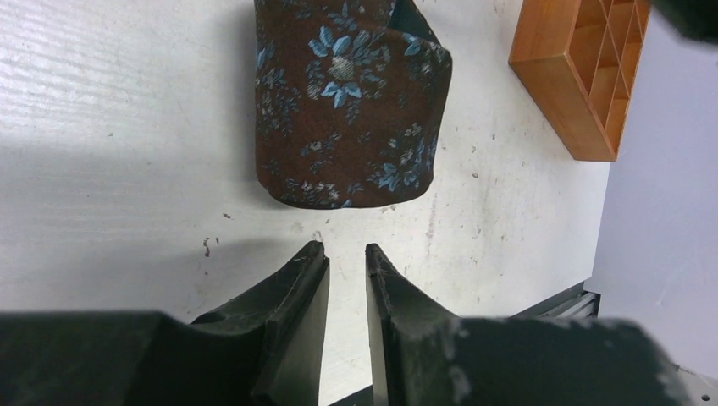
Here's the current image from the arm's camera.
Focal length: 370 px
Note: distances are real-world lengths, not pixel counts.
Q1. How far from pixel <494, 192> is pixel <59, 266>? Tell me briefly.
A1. The distance of pixel <59, 266> from pixel <494, 192> is about 12.9 in.

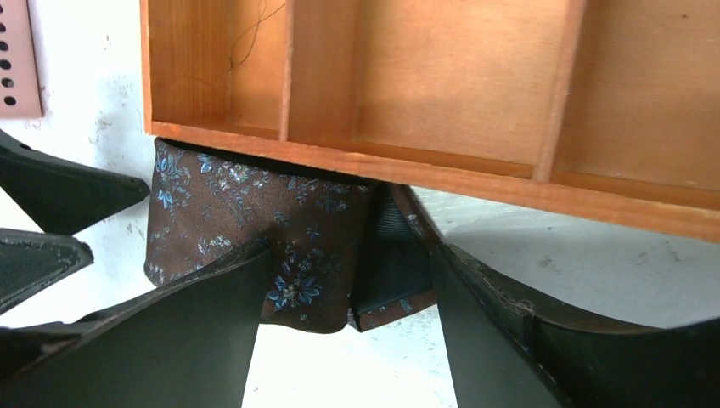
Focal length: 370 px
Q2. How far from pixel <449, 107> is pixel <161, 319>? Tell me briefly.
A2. The distance of pixel <161, 319> from pixel <449, 107> is about 4.6 in.

